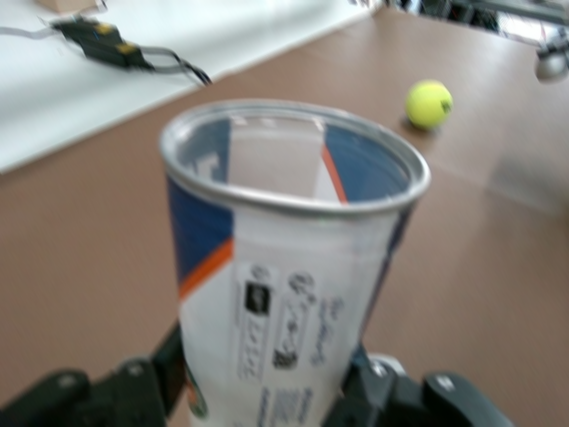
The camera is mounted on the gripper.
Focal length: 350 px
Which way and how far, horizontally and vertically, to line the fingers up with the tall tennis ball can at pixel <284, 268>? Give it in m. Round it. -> The in-plane displacement between the gripper axis and the tall tennis ball can at pixel <284, 268> amounts to 0.01 m right and 0.06 m up.
